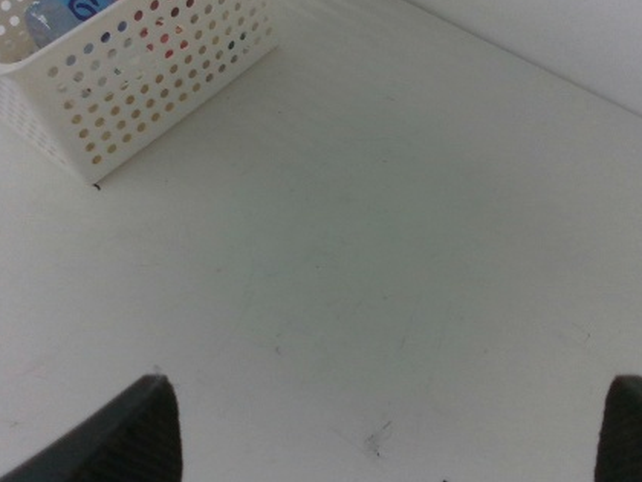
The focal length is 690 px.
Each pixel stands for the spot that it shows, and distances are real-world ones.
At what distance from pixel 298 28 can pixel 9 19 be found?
26.3 centimetres

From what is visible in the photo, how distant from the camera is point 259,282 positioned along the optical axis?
537 millimetres

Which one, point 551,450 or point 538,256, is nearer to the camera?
point 551,450

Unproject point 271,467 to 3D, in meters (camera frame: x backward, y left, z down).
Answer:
(-0.458, 0.033, 0.149)

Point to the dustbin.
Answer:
(124, 81)

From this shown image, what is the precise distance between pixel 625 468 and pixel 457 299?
41.5 centimetres

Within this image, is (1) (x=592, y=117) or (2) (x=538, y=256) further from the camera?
(1) (x=592, y=117)

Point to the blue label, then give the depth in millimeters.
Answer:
(77, 5), 569 millimeters

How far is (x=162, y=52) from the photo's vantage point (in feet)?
1.851

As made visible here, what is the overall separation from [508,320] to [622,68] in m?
0.252

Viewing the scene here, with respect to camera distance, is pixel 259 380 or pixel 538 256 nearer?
pixel 259 380

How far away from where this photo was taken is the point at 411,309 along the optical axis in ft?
1.685

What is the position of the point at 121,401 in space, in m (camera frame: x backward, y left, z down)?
(-0.105, 0.030, 0.024)

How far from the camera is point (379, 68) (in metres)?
0.662

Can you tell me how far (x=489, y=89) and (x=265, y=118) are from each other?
20.9cm

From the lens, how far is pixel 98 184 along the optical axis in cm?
60.5

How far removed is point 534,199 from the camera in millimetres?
563

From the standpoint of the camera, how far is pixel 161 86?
1.928ft

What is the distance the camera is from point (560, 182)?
571 millimetres
